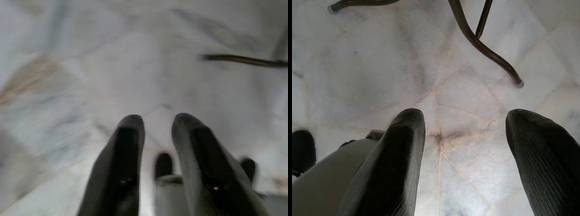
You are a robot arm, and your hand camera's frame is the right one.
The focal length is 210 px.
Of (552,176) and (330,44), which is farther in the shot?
(330,44)

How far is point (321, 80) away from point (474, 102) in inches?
18.19

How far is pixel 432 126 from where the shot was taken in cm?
63.9

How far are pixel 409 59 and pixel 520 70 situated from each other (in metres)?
0.354

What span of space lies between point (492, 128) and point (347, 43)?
512mm

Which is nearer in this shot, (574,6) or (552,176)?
(552,176)

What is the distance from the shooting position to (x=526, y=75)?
0.675 m

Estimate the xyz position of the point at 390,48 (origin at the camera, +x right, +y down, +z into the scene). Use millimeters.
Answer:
(-139, -183, 639)

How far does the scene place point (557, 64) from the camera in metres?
0.694

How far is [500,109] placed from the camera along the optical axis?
0.660 m

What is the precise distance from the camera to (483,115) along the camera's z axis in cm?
65.4

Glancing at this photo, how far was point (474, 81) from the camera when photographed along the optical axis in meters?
0.657

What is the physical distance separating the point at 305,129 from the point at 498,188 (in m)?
0.592

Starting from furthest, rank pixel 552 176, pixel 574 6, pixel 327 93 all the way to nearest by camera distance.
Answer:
pixel 574 6
pixel 327 93
pixel 552 176

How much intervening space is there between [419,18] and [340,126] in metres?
0.405

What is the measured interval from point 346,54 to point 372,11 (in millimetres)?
156

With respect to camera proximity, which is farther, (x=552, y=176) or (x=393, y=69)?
(x=393, y=69)

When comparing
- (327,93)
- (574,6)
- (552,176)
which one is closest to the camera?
(552,176)

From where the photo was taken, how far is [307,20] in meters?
0.625

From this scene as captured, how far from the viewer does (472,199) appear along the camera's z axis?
2.082 ft

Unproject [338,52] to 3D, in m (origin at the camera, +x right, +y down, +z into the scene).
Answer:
(-0.292, -0.167, 0.626)

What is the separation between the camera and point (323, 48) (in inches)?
24.54

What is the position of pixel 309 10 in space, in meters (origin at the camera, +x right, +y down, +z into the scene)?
(-0.386, -0.298, 0.627)
